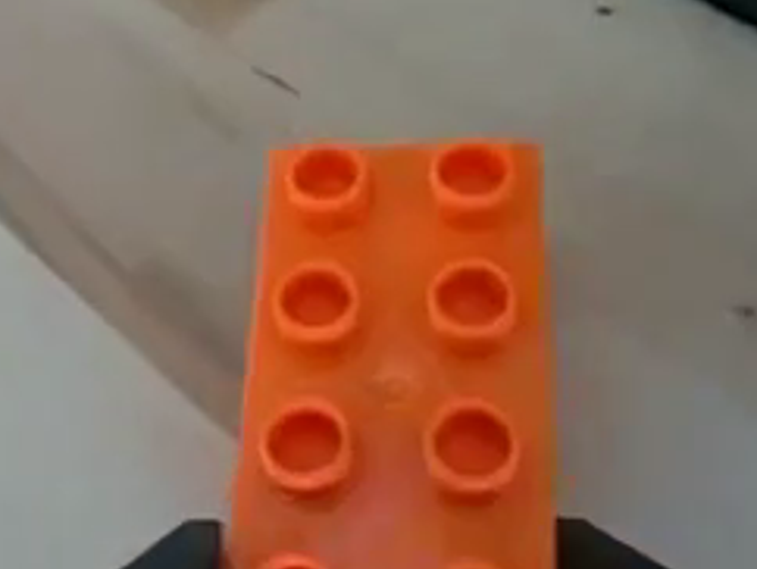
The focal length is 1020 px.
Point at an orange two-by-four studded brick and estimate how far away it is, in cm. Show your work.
Pixel: (389, 542)
Endpoints: (242, 440), (552, 440)
Size in pixels = 552 - 242 = 310 px
Real size ≈ 3.2 cm
Depth = focal length · real size / size in pixels = 1020 · 3.2 / 310 = 10.5 cm
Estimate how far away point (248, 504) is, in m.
0.102
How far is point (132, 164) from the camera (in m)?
0.151
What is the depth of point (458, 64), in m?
0.149
